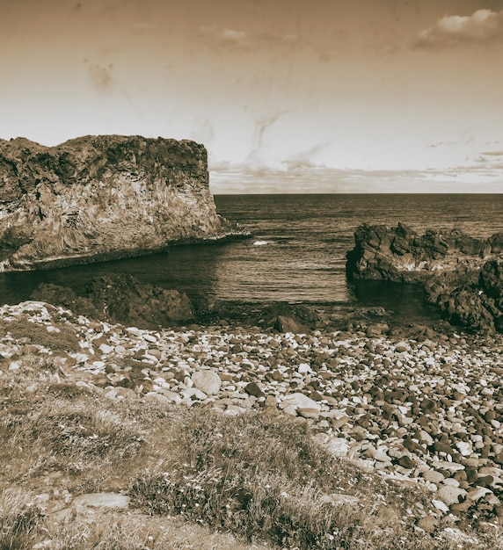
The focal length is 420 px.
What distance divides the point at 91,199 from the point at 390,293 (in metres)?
43.4

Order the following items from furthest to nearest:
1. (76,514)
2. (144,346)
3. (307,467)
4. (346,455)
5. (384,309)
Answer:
(384,309) → (144,346) → (346,455) → (307,467) → (76,514)

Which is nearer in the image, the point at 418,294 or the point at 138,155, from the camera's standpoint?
the point at 418,294

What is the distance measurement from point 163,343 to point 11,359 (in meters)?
7.17

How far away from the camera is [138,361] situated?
49.9ft

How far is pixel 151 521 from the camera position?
16.8ft

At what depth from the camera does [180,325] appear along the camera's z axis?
25.0 metres

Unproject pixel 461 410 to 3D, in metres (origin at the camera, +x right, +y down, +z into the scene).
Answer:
(6.51, 4.22, 13.16)

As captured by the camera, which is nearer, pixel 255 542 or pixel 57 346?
pixel 255 542

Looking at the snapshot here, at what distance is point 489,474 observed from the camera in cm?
965

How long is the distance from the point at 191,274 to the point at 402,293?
2188 centimetres

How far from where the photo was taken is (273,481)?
671 centimetres

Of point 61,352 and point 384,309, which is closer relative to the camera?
point 61,352

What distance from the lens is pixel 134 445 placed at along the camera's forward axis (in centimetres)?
714

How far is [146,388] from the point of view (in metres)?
12.5

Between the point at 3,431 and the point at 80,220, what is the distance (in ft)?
185

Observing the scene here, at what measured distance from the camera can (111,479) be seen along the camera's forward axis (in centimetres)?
616

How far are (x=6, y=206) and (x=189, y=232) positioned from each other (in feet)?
100.0

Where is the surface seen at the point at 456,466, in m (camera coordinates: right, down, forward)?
(4.82, 4.49, 9.95)

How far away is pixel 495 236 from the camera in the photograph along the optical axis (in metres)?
43.9

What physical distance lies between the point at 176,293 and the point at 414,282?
25.7 metres

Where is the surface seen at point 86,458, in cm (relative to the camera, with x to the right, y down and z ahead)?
(-254, 283, 654)

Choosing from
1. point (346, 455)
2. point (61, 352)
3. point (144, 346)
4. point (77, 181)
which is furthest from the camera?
point (77, 181)
